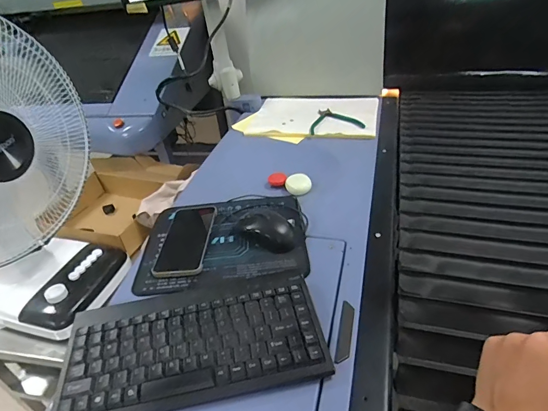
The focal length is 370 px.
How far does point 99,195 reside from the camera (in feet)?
4.114

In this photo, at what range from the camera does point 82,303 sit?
32.67 inches

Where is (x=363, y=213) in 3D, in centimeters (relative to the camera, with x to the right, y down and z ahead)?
(14.9, 1.3, 62.5)

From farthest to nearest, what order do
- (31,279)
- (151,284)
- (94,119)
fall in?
1. (94,119)
2. (31,279)
3. (151,284)

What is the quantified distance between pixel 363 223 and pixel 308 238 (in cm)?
9.3

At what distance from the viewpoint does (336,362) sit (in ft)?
1.341

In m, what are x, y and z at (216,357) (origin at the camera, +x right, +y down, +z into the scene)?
(-0.063, 0.167, 0.403)

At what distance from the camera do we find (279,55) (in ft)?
3.615

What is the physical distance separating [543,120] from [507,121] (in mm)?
81

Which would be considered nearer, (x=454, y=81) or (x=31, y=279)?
(x=31, y=279)

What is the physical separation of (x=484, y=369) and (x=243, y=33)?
971 millimetres

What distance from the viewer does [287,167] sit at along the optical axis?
0.785 metres

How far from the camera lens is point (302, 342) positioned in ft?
1.344

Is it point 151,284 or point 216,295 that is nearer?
point 216,295

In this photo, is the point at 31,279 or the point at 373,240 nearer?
the point at 373,240

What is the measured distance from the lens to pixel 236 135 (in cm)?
89.4

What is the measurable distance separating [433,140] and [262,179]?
384 mm

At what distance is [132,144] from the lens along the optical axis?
4.889 ft

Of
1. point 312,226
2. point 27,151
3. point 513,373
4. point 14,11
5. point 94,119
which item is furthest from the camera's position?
point 14,11

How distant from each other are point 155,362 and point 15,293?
2.160 ft

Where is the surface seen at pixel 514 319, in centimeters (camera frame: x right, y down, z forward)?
(28.3, 13.4, 44.5)

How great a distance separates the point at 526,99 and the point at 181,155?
2.002 m

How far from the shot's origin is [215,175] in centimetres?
79.3
